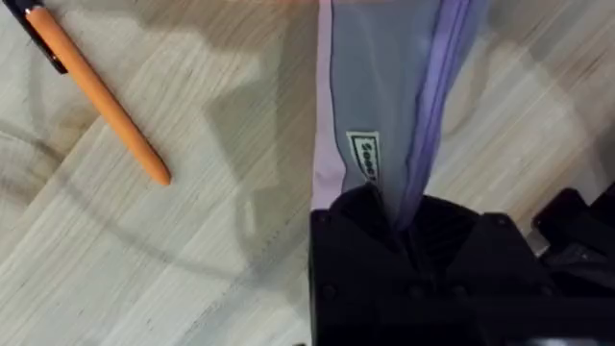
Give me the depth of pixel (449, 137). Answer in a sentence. It's about 10.6in away.
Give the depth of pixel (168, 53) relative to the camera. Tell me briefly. Roughly 8.2in from the viewpoint.
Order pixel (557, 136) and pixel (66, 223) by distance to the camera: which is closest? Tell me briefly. pixel (66, 223)
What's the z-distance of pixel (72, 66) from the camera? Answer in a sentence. It's roughly 7.6in from the lens.
